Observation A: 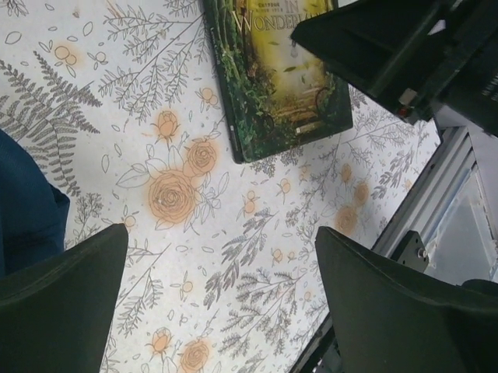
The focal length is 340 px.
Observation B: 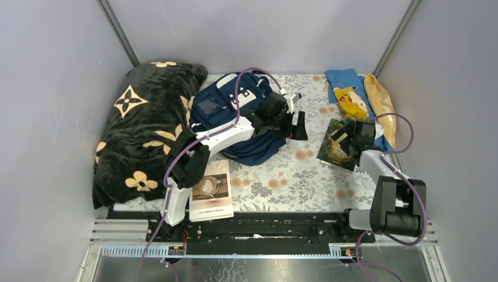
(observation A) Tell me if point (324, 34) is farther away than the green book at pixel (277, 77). nope
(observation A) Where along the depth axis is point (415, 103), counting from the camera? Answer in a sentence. The depth of point (415, 103) is 21.6 cm.
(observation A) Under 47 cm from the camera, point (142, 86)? yep
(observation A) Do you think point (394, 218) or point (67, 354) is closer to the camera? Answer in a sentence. In the comparison between point (394, 218) and point (67, 354), the closer to the camera is point (67, 354).
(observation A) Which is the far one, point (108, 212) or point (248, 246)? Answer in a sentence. As for point (108, 212) and point (248, 246), the farther away is point (248, 246).
